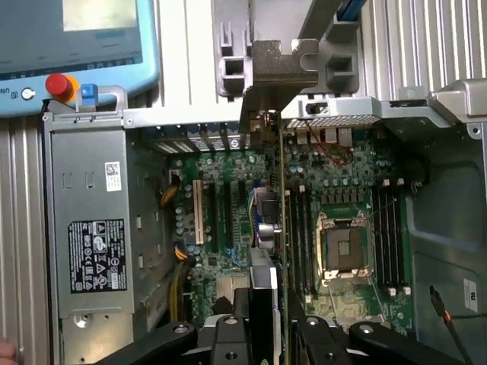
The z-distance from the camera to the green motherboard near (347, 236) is 412 mm.
